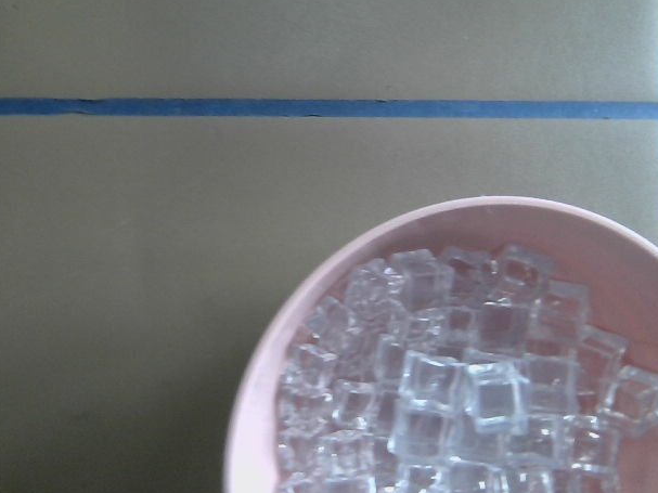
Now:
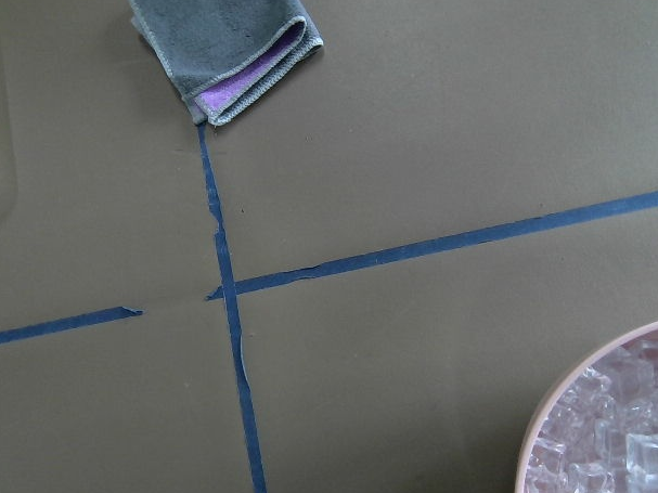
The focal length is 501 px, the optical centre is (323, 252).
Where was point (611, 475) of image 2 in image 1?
[380, 396]
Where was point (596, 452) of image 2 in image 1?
[373, 372]
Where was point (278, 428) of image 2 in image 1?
[0, 297]
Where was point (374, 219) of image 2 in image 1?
[186, 57]
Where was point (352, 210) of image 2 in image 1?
[161, 40]
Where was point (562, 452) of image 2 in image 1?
[330, 362]
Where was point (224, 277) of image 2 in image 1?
out of view
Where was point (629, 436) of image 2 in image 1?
[409, 353]
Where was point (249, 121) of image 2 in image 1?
out of view
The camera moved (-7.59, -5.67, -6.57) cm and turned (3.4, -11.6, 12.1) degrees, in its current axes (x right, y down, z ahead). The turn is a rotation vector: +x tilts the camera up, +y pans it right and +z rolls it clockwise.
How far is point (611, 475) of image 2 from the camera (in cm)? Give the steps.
In image 1: (380, 396)
Lens distortion: small
Without the rotation = (380, 396) rotated by (-3.4, 11.6, -12.1) degrees = (523, 410)
Shift in x = 523 - 611 = -88 px
Pixels from centre = 523 - 323 = 200 px
Depth = (focal length * move right - pixels from centre * move ahead) / shift = (501 * (-7.59) - 200 * (-6.57)) / (-88) = (-3802.59 - (-1314)) / (-88) = -2488.59 / (-88) = 28.3 cm
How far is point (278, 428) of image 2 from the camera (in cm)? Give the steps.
In image 1: (0, 297)
Lens distortion: small
Without the rotation = (0, 297) rotated by (-3.4, 11.6, -12.1) degrees = (143, 372)
Shift in x = 143 - 278 = -135 px
Pixels from centre = 143 - 323 = -180 px
Depth = (focal length * move right - pixels from centre * move ahead) / shift = (501 * (-7.59) - (-180) * (-6.57)) / (-135) = (-3802.59 - 1182.6) / (-135) = -4985.19 / (-135) = 36.9 cm
